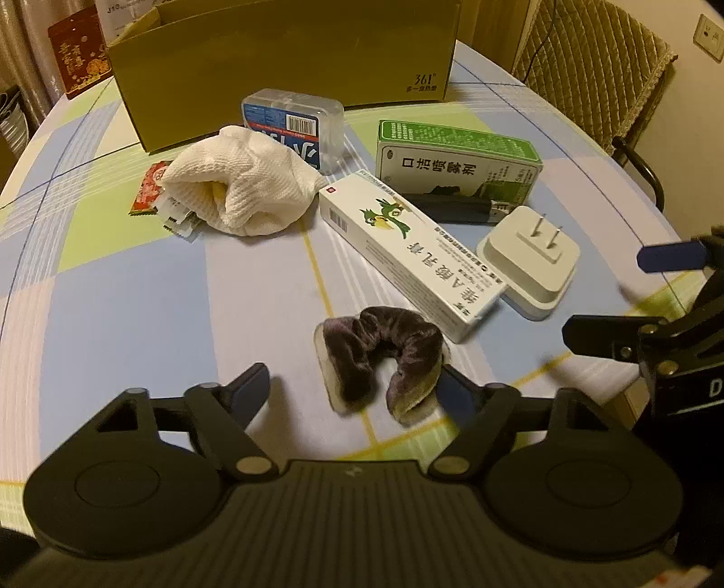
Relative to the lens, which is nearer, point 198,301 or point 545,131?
point 198,301

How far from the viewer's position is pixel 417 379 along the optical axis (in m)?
0.143

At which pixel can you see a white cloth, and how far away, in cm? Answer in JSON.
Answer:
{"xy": [244, 180], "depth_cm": 18.4}

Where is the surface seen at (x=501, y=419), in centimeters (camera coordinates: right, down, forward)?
(3.8, 3.4, 7.6)

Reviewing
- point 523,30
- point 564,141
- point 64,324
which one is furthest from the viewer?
point 523,30

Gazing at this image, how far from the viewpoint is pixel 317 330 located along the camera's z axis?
0.154 metres

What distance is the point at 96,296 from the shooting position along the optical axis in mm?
197

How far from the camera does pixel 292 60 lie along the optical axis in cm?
25.7

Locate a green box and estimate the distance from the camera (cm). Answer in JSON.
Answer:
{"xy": [457, 158], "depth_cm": 20.4}

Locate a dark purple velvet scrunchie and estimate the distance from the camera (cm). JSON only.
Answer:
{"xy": [385, 357], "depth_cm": 18.1}

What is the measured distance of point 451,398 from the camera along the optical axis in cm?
12.8

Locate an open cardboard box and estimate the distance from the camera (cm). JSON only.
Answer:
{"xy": [281, 68], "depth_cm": 26.0}

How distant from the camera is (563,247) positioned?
0.631 ft

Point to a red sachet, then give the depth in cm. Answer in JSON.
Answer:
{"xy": [150, 190], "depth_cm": 24.1}

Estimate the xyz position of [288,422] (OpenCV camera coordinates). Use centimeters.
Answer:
(-3.4, 6.9, 16.2)

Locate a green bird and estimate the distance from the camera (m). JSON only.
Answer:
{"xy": [391, 215], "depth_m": 0.204}

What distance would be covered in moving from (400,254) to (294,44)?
222mm

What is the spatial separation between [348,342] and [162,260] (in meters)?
0.158

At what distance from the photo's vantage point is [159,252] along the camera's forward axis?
0.220 metres

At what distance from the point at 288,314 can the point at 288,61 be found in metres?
0.233

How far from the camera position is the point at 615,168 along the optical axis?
305mm

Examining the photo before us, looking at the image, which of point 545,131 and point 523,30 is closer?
point 545,131

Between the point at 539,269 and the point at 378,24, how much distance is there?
0.844 feet
